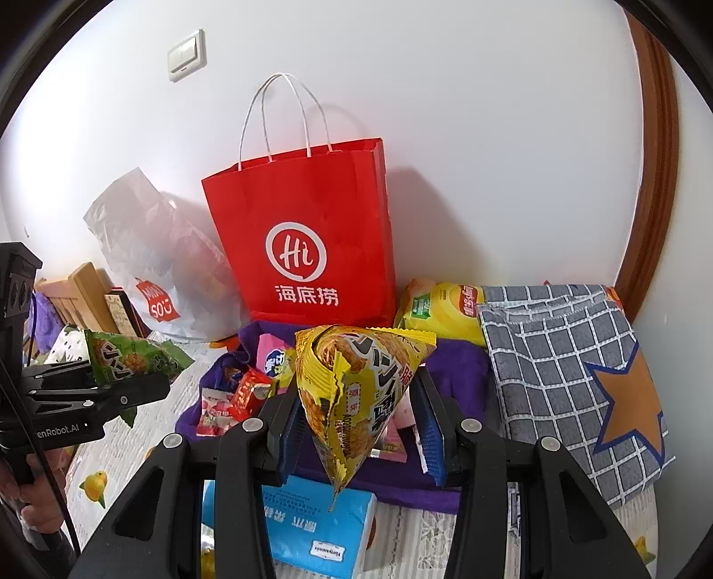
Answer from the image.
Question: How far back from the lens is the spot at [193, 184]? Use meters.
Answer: The camera is 0.411 m from the spot at [193, 184].

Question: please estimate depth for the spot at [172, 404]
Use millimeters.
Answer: Looks like 334 mm.

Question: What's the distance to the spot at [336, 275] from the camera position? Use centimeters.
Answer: Somewhere near 33.8 cm.

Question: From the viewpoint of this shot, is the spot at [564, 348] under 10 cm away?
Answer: nope

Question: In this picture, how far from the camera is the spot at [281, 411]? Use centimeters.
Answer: Depth: 8.5 cm.

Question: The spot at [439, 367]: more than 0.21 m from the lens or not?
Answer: yep

